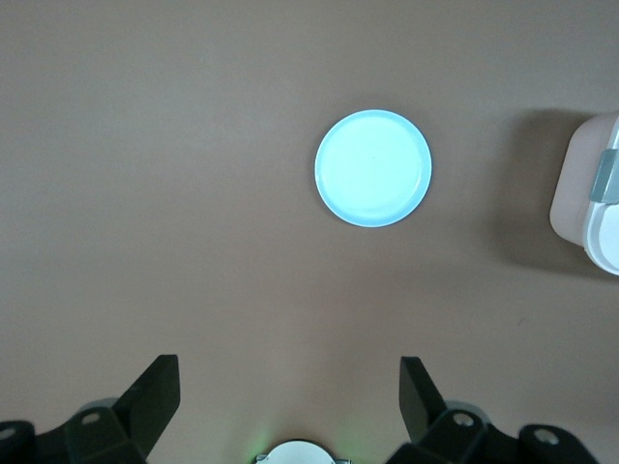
- The light blue plate — depth in cm? A rough figure will do. Say it as you would aloud.
- Sixty-one centimetres.
- Not the length, the width: how wide is the light blue plate in cm? A rough figure will do. Say it as you would aloud.
- Eighteen centimetres.
